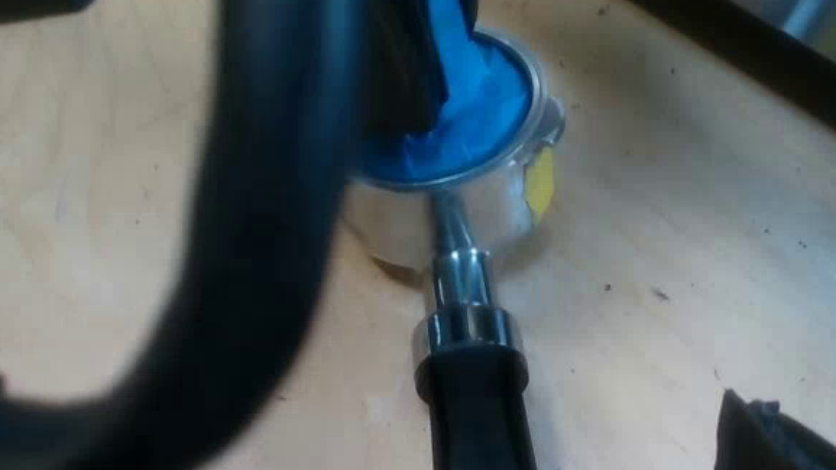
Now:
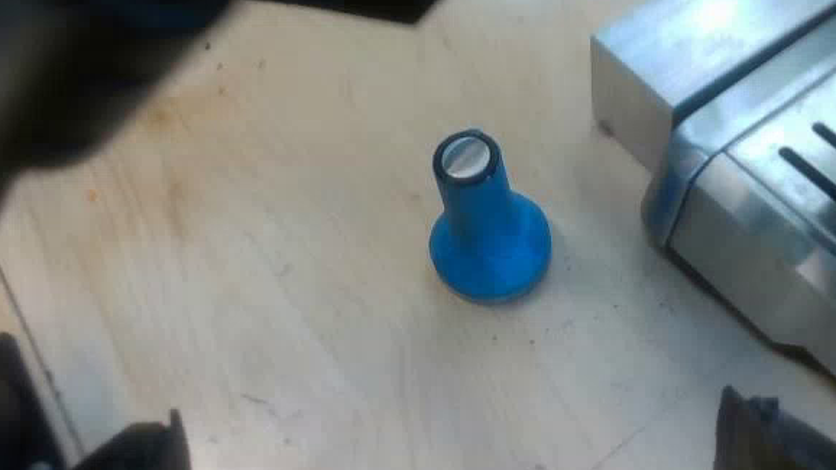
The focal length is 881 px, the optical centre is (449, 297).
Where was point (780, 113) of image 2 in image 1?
out of view
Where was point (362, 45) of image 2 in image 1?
out of view
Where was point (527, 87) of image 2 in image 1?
out of view
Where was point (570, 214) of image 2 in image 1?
out of view
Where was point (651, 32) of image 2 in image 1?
out of view
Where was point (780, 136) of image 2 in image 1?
out of view
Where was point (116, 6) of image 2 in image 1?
moved
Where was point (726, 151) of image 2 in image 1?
out of view
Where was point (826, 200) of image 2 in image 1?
out of view
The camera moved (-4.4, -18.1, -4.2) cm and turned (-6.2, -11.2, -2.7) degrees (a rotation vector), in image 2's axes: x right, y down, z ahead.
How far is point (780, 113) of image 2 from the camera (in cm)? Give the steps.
Match in image 1: out of view, so can't triangulate
Estimated depth ~ 31.4 cm
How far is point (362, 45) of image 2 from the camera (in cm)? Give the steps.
Match in image 1: out of view, so can't triangulate
Estimated depth ~ 44.3 cm
